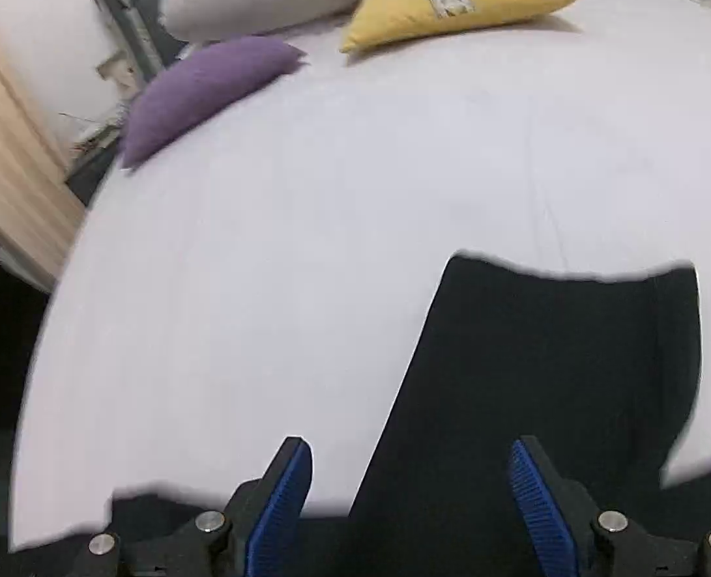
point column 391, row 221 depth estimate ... 33 centimetres
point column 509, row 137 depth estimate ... 36 centimetres
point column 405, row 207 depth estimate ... 34 centimetres
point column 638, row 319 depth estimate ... 19 centimetres
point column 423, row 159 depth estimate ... 38 centimetres
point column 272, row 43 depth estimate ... 68 centimetres
